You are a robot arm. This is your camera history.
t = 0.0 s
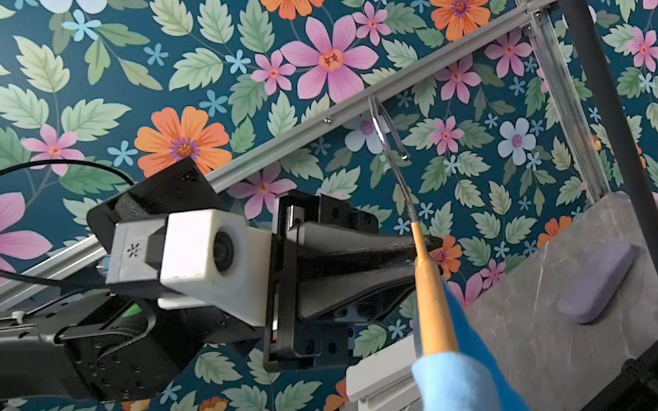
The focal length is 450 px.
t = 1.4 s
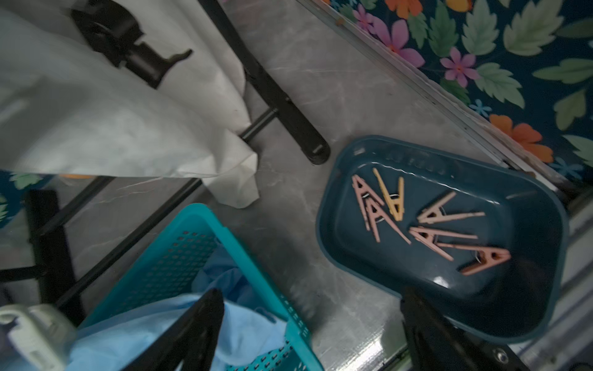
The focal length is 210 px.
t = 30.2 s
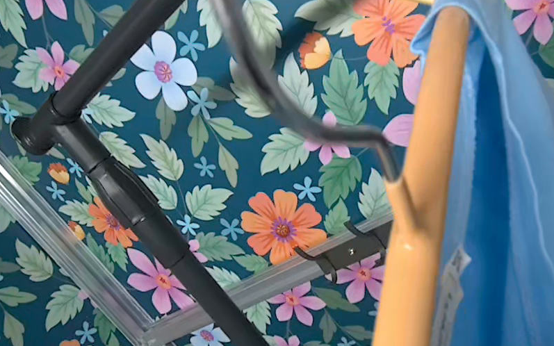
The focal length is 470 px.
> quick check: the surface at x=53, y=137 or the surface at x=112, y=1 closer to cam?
the surface at x=53, y=137
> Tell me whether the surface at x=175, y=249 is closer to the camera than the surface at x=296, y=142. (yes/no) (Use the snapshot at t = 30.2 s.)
yes
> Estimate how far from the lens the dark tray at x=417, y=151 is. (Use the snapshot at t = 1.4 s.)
10.8 in
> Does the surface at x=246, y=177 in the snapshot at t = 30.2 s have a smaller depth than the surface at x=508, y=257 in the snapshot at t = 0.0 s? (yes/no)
yes
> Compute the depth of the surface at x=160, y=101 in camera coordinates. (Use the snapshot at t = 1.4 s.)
9.0 in
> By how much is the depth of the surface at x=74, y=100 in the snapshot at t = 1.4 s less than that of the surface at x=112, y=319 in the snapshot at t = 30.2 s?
24.8 in
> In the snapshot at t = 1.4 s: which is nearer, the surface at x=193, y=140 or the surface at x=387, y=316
the surface at x=387, y=316
